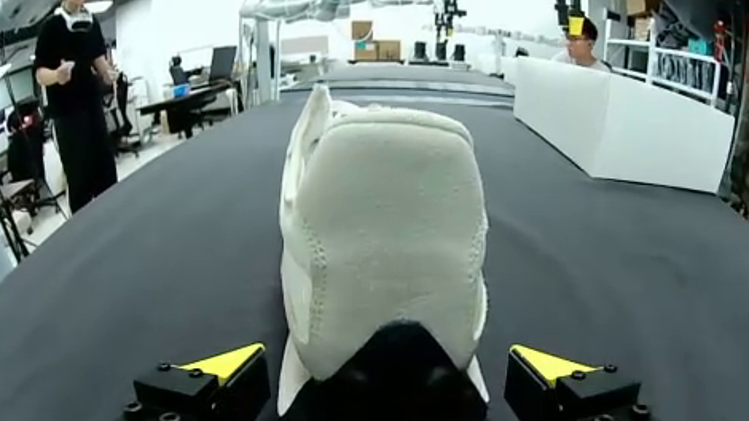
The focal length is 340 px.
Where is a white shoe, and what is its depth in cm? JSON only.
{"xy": [384, 224], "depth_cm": 7.6}
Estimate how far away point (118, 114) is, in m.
3.042
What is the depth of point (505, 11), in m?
3.678
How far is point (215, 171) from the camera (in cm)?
39.1
